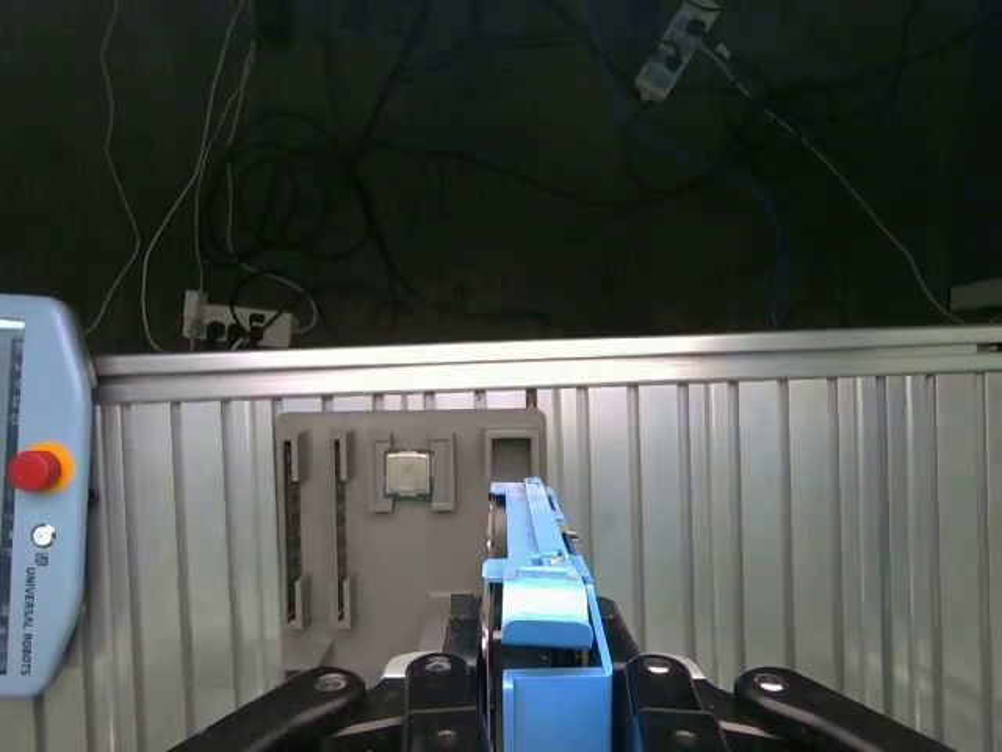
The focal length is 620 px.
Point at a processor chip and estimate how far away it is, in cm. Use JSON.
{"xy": [409, 469], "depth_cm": 46.6}
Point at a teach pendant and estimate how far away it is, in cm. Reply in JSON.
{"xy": [32, 516], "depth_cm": 44.7}
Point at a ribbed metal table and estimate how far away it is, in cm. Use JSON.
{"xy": [783, 516], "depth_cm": 49.3}
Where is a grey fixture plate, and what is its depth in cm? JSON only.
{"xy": [353, 596], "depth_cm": 46.9}
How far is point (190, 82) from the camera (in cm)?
131.3
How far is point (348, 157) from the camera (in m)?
1.317
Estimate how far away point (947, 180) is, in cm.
134.0
